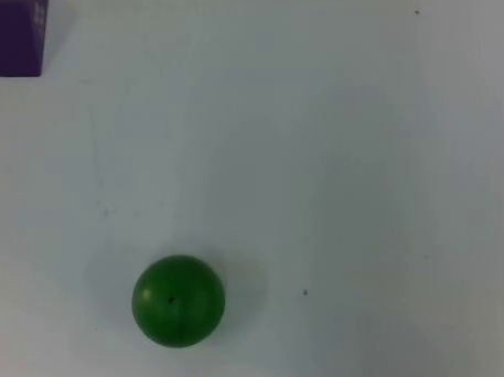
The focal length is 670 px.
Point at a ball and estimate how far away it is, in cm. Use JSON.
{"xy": [179, 301], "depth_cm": 30.9}
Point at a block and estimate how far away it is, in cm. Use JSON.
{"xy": [13, 27], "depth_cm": 36.1}
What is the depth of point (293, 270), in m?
0.348
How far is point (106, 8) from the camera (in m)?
0.387
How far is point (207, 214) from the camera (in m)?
0.357
